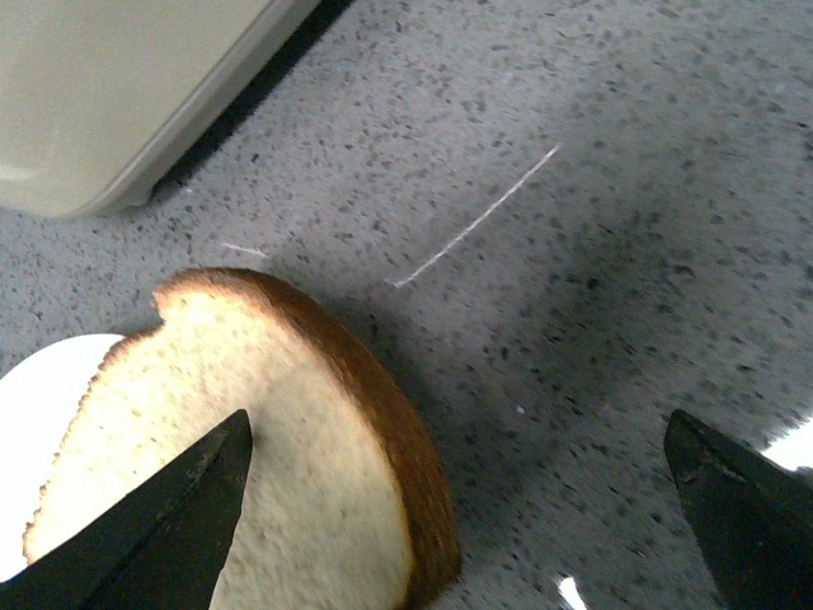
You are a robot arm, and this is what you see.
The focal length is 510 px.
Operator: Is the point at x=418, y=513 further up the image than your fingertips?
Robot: No.
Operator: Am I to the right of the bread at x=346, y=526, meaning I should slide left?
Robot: Yes.
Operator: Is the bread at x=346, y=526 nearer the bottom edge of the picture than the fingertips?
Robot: Yes.
